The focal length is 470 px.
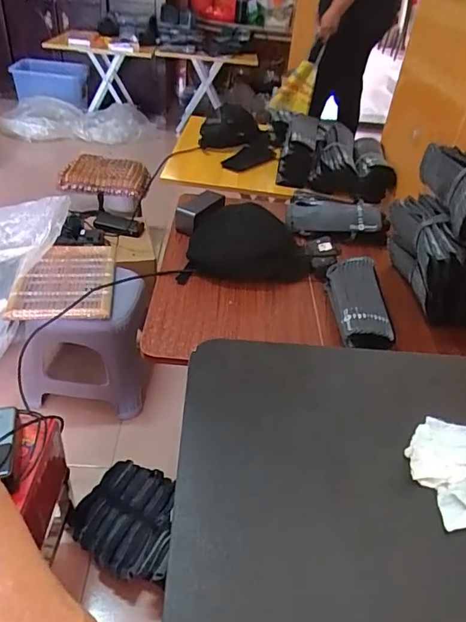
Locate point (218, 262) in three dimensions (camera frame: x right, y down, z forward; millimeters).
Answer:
(-26, -92, 886)

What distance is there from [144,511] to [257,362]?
753mm

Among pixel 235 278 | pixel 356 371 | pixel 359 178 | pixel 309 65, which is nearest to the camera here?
pixel 356 371

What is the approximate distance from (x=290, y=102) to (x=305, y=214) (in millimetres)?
1734

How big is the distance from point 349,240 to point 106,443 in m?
0.857

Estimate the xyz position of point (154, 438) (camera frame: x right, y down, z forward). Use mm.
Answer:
(-218, 354, 1303)

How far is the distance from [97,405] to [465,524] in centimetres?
112.7

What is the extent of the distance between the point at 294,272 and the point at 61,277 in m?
0.694

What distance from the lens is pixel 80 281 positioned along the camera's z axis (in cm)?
126.9

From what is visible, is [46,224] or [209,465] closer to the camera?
[209,465]

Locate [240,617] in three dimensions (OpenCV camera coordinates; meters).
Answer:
(0.006, 0.253, 0.389)

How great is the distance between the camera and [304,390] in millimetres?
390

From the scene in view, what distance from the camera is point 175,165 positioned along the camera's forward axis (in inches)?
64.67

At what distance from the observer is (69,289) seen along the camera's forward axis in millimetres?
1247

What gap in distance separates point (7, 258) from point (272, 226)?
33.11 inches

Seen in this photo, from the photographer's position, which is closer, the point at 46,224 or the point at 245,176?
the point at 46,224

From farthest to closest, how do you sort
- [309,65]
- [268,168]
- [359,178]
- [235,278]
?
[309,65]
[268,168]
[359,178]
[235,278]

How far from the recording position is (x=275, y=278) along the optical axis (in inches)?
35.74

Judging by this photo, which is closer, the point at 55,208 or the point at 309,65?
the point at 55,208

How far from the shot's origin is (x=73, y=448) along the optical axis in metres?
1.313

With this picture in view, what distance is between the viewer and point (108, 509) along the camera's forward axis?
1.019 metres

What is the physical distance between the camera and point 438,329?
2.715ft

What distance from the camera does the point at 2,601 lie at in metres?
0.229
